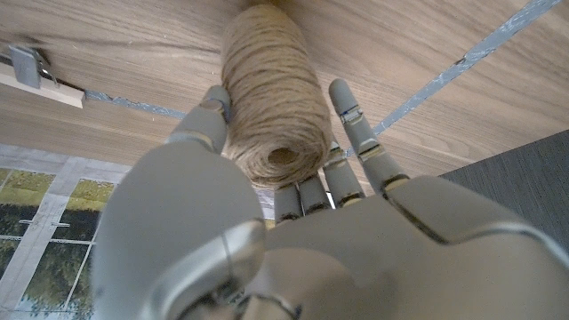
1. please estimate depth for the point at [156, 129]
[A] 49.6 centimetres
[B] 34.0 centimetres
B
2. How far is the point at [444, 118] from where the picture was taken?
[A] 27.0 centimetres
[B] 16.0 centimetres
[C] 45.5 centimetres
A
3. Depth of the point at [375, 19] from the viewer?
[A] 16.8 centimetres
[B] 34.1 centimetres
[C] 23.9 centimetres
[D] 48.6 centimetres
A
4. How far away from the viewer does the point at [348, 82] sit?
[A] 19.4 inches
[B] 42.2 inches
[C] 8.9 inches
C
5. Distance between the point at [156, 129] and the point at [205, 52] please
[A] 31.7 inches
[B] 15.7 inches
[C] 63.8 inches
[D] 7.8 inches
D
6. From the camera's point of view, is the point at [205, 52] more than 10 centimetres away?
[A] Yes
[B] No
A
